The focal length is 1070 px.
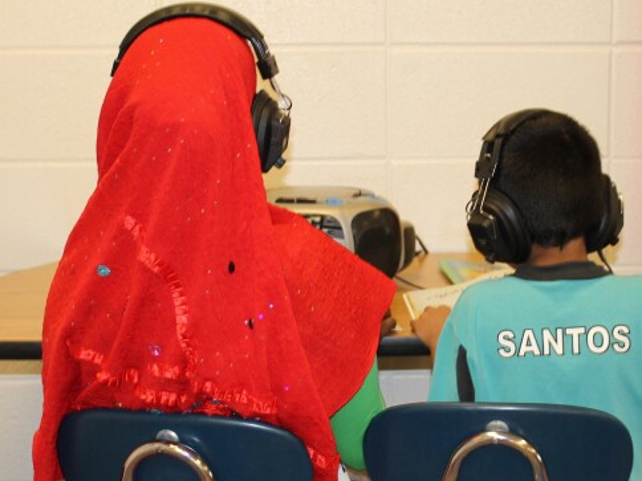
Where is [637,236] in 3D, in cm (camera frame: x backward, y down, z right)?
(-236, -1, 70)

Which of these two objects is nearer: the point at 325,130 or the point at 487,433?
the point at 487,433

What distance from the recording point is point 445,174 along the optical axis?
92.3 inches

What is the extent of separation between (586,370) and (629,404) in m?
0.08

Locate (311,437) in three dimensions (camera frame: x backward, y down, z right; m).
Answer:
(-1.24, 0.23, -0.01)

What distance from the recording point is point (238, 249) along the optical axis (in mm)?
1185

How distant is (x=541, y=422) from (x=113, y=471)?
1.64 ft

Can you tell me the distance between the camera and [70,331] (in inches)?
48.5

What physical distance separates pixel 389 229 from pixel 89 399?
0.75 metres

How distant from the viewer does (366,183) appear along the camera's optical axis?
7.72 feet

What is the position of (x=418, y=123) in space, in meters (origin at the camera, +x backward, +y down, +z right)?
(-2.33, -0.25, 0.21)

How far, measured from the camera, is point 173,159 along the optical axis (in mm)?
1134

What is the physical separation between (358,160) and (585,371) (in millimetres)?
1112

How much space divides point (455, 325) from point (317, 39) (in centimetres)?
108

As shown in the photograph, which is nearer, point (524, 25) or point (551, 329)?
point (551, 329)

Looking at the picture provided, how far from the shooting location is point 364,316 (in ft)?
4.59

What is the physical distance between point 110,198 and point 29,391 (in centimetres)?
139

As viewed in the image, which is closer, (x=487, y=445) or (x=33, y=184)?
(x=487, y=445)

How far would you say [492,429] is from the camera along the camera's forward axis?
120 centimetres

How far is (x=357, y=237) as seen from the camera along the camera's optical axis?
1801 millimetres

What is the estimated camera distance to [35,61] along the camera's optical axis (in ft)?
7.68
